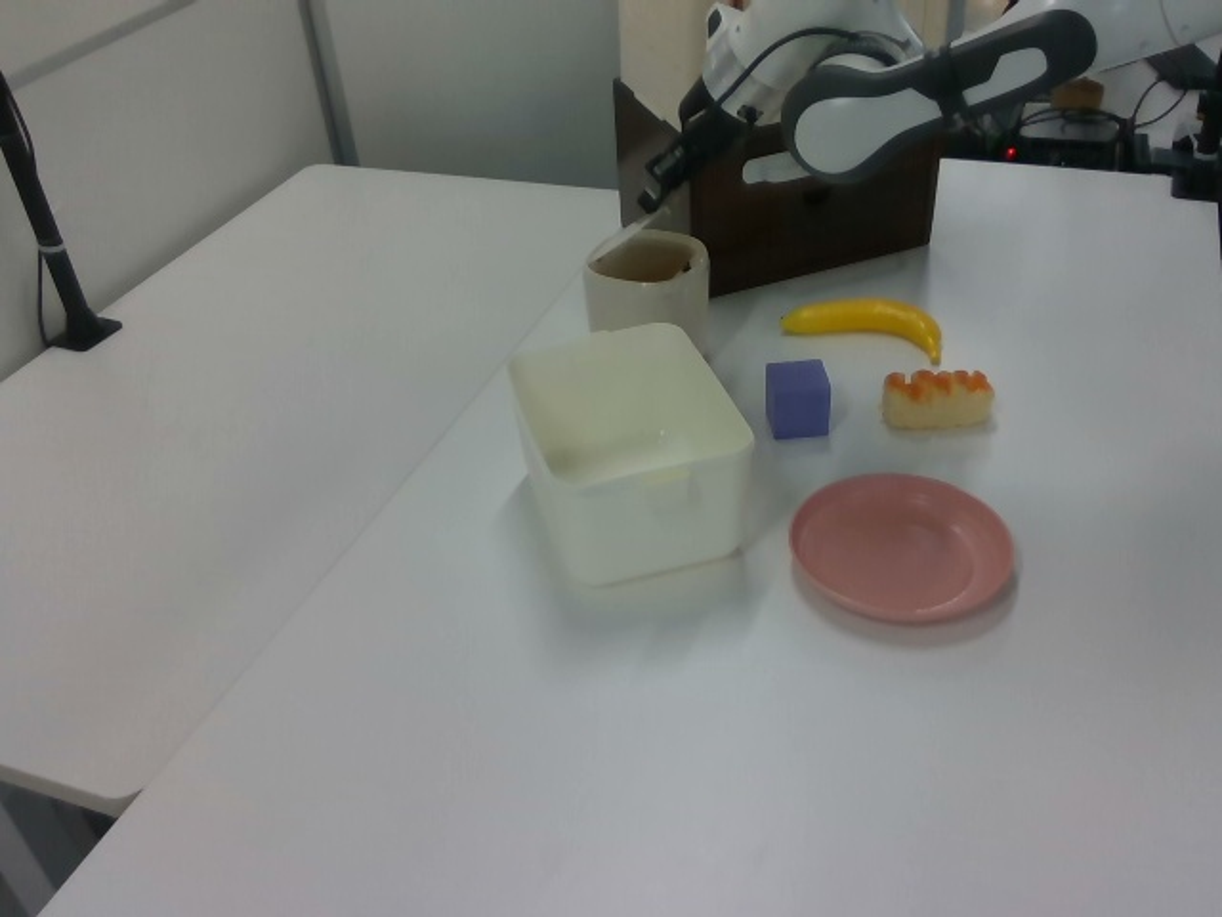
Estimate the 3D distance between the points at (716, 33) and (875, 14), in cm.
17.3
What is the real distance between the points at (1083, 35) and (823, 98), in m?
0.204
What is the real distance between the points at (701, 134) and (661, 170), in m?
0.055
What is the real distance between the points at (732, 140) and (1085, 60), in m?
0.351
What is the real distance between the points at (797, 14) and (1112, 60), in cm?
26.5
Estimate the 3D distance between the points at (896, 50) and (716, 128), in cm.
19.1
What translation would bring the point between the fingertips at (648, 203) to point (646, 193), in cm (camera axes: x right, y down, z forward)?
-0.3, -0.5, -2.3
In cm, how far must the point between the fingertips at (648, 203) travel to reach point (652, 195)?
2.7
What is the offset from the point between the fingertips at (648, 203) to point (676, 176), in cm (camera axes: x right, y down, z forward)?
2.8, -1.4, -6.2
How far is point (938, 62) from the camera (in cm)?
93.3
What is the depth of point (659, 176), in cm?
117.8
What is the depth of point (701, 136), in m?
1.153
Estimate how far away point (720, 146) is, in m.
1.157
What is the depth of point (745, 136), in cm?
115.6
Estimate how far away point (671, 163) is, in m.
1.177
